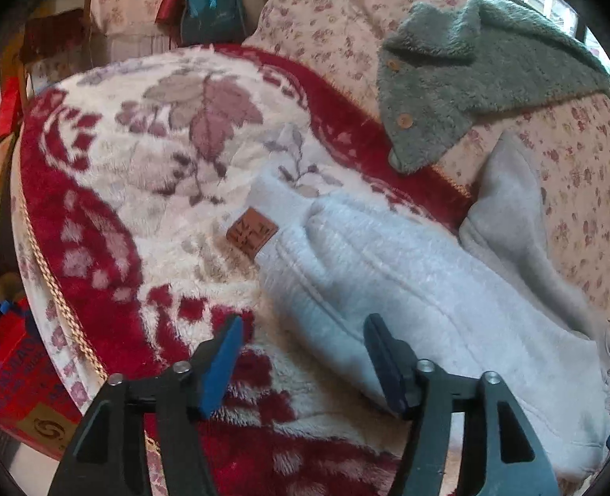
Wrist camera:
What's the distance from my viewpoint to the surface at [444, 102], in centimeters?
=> 29.5cm
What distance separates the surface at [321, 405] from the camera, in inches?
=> 4.9in
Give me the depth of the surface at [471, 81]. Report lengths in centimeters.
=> 26.4cm
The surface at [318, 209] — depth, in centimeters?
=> 17.0cm
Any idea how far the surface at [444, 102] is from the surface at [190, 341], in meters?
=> 0.456m
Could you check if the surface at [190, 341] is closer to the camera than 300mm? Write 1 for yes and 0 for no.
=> 1
